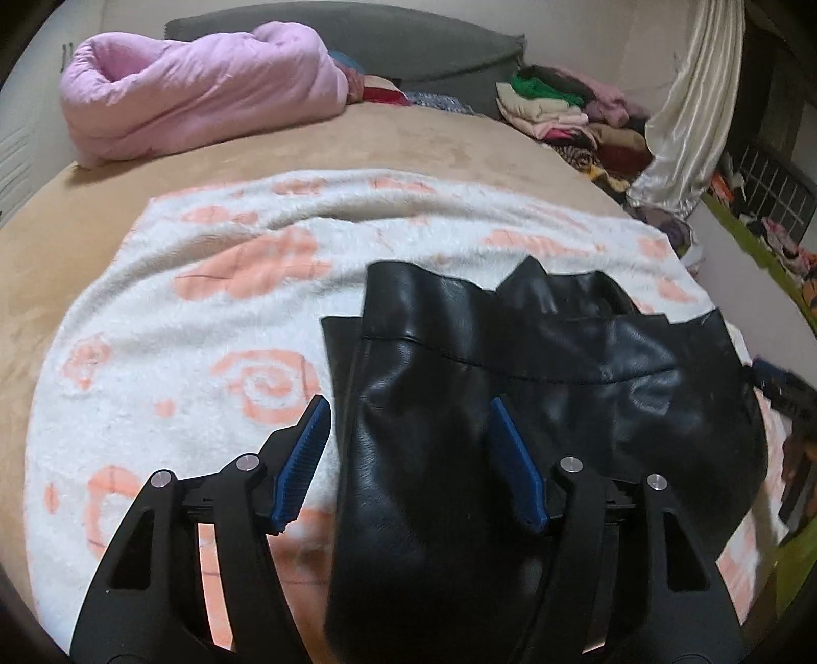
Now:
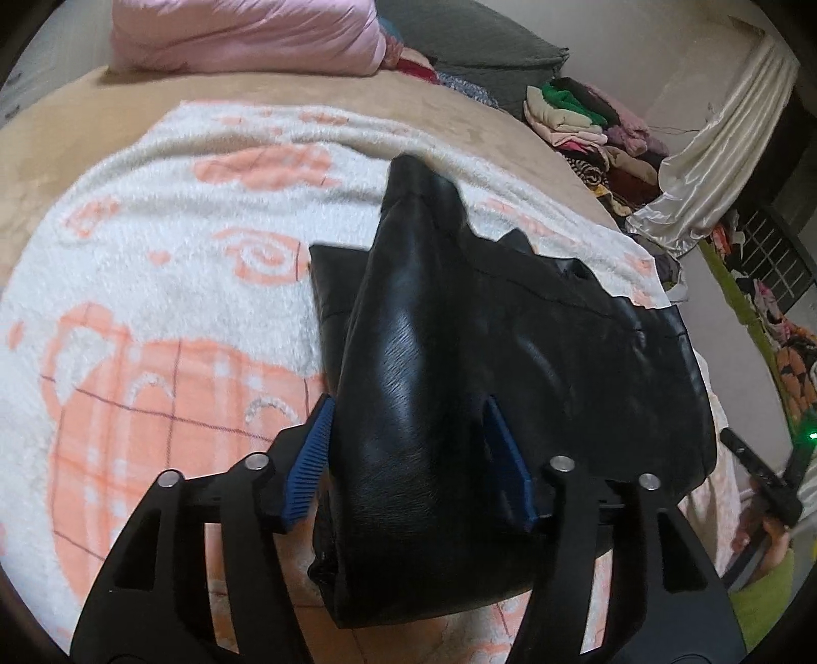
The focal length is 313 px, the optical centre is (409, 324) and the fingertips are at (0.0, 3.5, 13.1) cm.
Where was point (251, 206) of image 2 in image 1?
[243, 322]
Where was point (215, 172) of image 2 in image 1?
[197, 286]
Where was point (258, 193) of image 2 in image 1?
[248, 303]
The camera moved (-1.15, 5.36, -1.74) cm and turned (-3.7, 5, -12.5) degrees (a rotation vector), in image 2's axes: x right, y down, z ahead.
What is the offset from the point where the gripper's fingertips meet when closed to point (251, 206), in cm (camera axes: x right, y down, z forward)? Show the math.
Same point in image 1: (243, 322)
Lens distortion: too large to triangulate
Depth ≈ 22.3 cm
Right of the camera ≈ -13.2 cm
Down from the camera ≈ -9.9 cm
From the fingertips = (right, down, depth) - fingertips = (-13.2, -9.9, 22.3) - (0.0, 3.5, 13.1) = (-13.2, -13.4, 9.2) cm
Between the fingers? no
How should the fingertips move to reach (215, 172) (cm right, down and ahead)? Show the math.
Same point in image 1: (197, 286)
Lens distortion: too large to triangulate
Depth ≈ 22.4 cm
Right of the camera ≈ -18.2 cm
Down from the camera ≈ -14.2 cm
From the fingertips = (right, down, depth) - fingertips = (-18.2, -14.2, 22.4) - (0.0, 3.5, 13.1) = (-18.2, -17.7, 9.3) cm
Between the fingers? no
